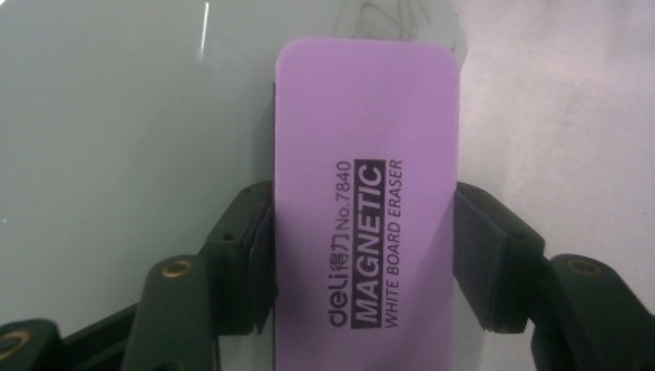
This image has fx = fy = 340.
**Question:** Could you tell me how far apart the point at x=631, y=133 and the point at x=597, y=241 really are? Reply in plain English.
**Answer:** The distance is about 6.0 centimetres.

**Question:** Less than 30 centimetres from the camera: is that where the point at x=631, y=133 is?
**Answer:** Yes

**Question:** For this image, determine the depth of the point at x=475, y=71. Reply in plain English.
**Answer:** I'd say 20.2 centimetres.

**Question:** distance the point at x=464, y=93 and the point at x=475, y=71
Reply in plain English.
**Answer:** Looks like 1.8 centimetres.

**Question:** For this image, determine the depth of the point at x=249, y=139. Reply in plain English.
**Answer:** That's 10.4 centimetres.

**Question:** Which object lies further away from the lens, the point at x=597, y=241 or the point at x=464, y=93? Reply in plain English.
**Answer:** The point at x=464, y=93 is further away.

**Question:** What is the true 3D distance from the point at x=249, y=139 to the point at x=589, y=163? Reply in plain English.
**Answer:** About 15.7 centimetres apart.

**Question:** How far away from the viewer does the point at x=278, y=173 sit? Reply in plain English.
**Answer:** It's about 8.0 centimetres away.

